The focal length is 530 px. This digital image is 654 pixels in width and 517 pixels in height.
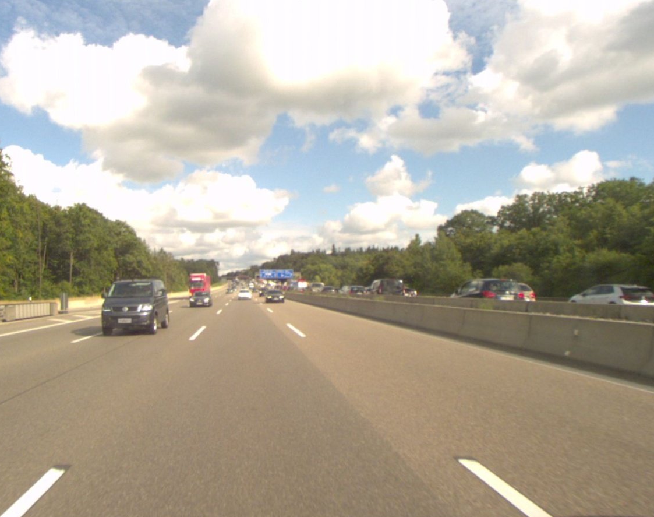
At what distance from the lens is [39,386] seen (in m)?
8.66

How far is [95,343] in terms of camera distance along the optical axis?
15938 millimetres

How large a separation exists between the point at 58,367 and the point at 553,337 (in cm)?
1055

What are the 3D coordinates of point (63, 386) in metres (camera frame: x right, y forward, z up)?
(-4.70, 8.59, -2.25)

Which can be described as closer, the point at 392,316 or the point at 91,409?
the point at 91,409

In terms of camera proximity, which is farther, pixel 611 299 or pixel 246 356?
pixel 611 299

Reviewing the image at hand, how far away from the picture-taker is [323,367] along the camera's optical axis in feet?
35.5

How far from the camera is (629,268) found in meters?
52.6

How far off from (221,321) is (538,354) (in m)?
16.7

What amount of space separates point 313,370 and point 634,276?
4934 centimetres

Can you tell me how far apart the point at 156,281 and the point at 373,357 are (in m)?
11.0

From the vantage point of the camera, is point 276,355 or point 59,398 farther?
point 276,355

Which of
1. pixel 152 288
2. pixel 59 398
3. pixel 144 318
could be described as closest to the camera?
pixel 59 398

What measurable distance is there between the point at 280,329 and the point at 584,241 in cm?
6770

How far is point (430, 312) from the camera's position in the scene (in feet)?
61.6

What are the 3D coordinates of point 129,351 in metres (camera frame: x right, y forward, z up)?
(-5.52, 13.77, -2.55)

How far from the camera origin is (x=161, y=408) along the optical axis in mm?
7147

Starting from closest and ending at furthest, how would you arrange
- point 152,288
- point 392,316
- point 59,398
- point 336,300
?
point 59,398 → point 152,288 → point 392,316 → point 336,300

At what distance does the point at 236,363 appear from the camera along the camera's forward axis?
37.4 feet

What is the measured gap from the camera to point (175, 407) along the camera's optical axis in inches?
283

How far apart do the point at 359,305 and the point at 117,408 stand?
23.2 metres

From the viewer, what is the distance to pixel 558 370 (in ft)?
34.2

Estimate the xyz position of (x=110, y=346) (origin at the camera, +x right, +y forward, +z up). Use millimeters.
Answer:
(-6553, 14859, -2630)
